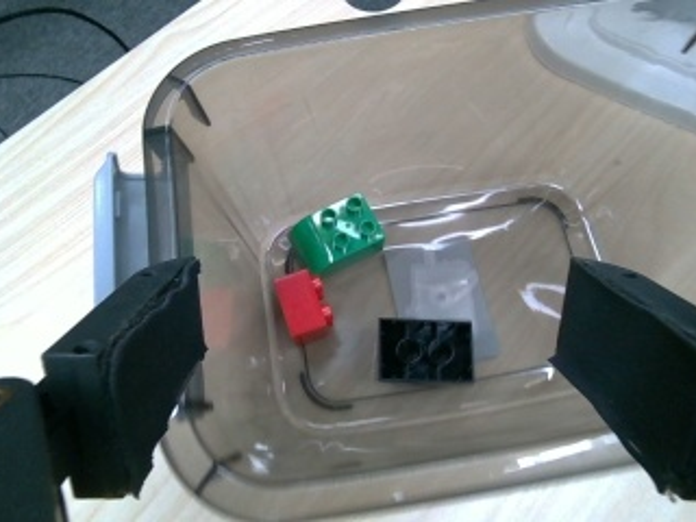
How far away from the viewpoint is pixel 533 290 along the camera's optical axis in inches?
10.89

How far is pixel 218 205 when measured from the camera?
0.686 feet

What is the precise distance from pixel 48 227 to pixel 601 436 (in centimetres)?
31.3

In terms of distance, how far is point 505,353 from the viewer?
0.866 ft

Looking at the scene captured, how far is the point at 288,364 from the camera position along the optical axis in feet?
0.858

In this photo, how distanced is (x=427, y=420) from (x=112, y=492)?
0.206 m

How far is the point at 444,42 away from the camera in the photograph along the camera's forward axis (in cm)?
19.0

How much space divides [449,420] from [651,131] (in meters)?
0.233

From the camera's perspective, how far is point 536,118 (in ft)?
0.829

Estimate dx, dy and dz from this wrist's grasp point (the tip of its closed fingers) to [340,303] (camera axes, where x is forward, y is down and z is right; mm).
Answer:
(159, 17, -12)

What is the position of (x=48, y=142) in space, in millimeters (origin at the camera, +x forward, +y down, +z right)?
(314, -80, -203)

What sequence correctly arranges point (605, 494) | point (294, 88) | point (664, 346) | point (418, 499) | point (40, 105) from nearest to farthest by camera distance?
point (664, 346) → point (418, 499) → point (294, 88) → point (605, 494) → point (40, 105)

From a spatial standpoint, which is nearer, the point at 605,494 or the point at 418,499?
the point at 418,499

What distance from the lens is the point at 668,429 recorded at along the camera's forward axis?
72mm

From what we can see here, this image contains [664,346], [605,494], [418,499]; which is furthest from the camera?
[605,494]

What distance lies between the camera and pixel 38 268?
0.284 metres

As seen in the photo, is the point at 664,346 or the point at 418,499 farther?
the point at 418,499

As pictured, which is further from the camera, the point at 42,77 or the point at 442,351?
the point at 42,77

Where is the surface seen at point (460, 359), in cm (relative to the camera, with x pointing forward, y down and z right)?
(24.3, 5.1, 5.7)

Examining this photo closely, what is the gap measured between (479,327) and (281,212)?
132 millimetres

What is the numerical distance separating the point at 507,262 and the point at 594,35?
128 mm

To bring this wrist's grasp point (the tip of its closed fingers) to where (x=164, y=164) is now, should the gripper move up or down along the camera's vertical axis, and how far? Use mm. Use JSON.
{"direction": "up", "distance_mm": 41}

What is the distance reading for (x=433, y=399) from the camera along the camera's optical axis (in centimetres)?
25.5

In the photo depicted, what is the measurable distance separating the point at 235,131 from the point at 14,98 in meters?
1.195

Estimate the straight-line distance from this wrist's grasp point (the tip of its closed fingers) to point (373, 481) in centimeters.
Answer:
5.4

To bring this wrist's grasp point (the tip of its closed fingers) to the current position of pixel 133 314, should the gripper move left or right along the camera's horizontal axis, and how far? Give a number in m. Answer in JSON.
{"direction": "left", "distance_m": 0.042}

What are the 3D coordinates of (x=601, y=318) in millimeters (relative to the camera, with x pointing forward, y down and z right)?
(87, 11, 46)
